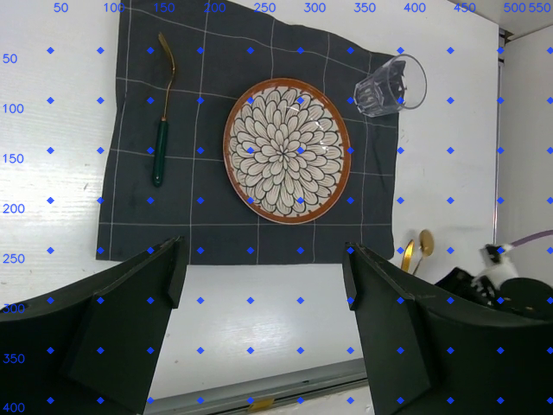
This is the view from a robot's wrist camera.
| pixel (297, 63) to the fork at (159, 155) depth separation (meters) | 0.082 |
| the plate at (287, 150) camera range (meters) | 0.512 |
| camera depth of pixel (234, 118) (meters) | 0.450 |
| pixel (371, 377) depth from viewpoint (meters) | 0.114 |
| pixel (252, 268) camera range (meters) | 0.498 |
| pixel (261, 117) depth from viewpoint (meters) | 0.490 |
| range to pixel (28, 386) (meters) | 0.064 |
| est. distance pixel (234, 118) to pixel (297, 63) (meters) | 0.146 |
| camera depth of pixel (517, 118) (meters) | 0.797 |
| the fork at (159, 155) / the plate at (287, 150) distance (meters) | 0.184 |
